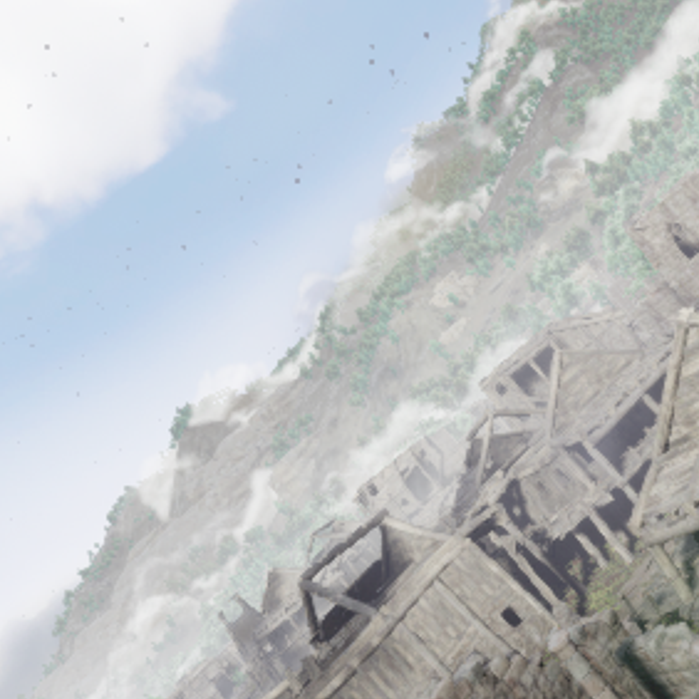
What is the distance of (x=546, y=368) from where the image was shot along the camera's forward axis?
63.6m

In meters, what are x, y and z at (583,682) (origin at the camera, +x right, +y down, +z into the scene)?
(5.39, 7.55, 17.54)

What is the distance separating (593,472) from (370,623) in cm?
1338

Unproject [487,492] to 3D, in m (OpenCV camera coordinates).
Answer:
(7.75, 7.74, 42.87)

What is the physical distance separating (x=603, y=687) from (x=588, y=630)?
3.38 m

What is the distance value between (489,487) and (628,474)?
385 inches

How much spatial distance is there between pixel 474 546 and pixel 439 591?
2.53m

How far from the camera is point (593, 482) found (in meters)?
34.7

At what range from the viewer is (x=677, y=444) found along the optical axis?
22.1 m

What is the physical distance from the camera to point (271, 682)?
82098 mm

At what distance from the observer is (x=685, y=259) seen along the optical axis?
164 ft

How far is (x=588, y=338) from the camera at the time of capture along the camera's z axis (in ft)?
205

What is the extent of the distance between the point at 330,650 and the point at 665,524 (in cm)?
1609

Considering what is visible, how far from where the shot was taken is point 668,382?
68.7ft

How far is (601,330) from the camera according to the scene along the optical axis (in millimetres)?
61926

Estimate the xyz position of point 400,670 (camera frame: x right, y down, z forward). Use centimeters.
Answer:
(219, 1233, 3099)

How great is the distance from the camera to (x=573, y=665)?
1758 centimetres
